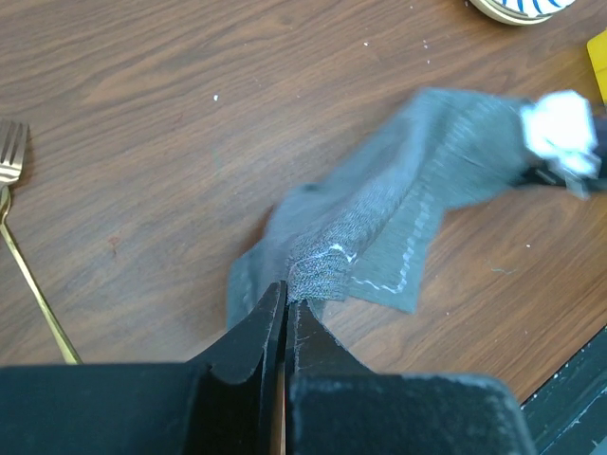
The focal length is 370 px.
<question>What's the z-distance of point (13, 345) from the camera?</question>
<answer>Its depth is about 31.4 cm.</answer>
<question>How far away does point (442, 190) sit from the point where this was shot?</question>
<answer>Maybe 42.5 cm.</answer>
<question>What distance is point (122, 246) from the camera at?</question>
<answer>34.5 cm, roughly.</answer>
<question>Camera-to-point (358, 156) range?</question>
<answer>Looks like 40.6 cm.</answer>
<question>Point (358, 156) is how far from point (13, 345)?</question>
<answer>Straight line: 36.9 cm.</answer>
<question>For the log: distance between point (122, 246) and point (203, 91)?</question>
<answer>That's roughly 17.4 cm.</answer>
